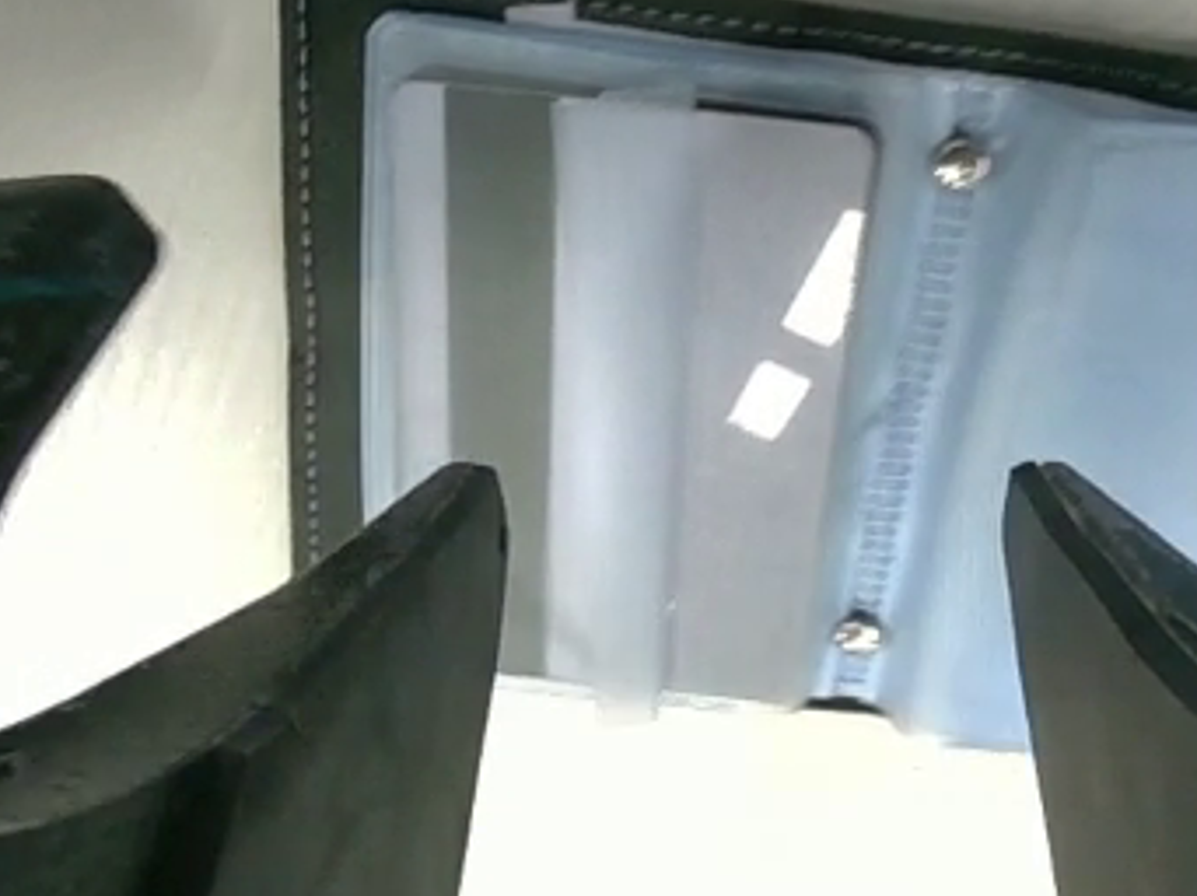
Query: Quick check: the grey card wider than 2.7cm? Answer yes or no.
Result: Yes
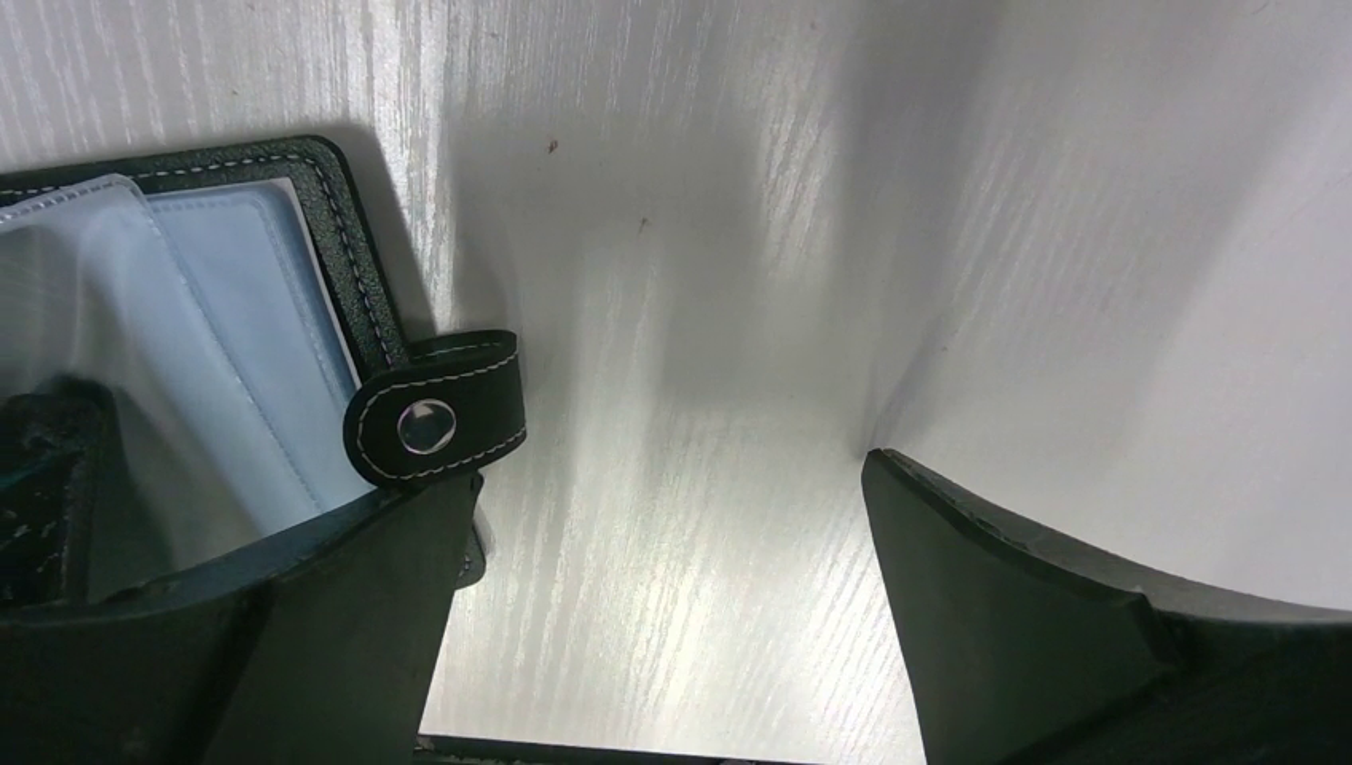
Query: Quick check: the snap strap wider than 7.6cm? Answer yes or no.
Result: No
